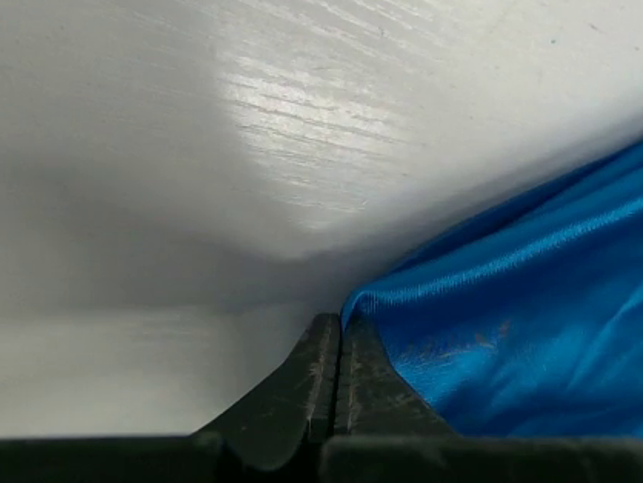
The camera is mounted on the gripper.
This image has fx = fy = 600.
How far from the camera would you say the spot at pixel column 182, row 236 is?
5.3 in
What's the distance to the spot at pixel column 159, row 449 from the camera position?
1.4 in
Depth comparison between the spot at pixel column 599, row 351 and the spot at pixel column 393, row 473: which is farther?
the spot at pixel column 599, row 351
Can you tell how far the spot at pixel column 145, row 114 is from the camera?
4.5 in
Where along the depth axis is the spot at pixel column 177, row 349, counting from the camera?
6.0 in
What is the Euclidean distance between the spot at pixel column 182, row 236 and the spot at pixel column 580, row 409?
7.0 in
